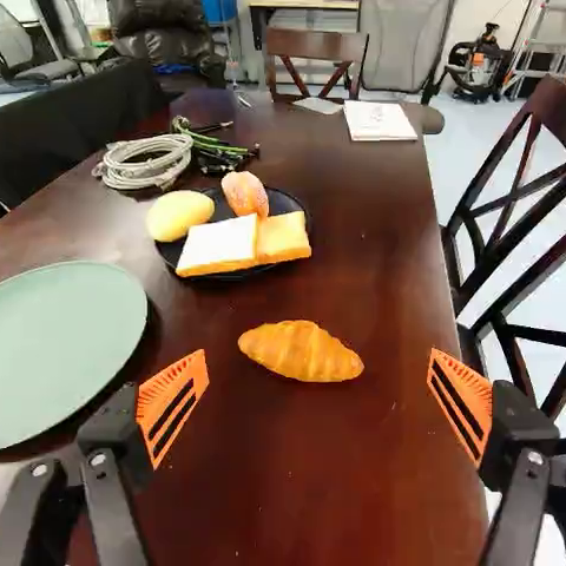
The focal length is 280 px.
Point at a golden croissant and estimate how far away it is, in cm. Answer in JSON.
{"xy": [300, 351], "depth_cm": 29.5}
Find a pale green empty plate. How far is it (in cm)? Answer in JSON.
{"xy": [35, 354], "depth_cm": 31.0}
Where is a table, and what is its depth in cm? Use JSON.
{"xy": [381, 277], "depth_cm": 41.6}
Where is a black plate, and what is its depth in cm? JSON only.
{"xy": [231, 272], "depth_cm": 40.4}
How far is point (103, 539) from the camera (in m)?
0.08
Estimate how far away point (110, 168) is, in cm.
54.5
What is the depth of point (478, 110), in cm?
324.2
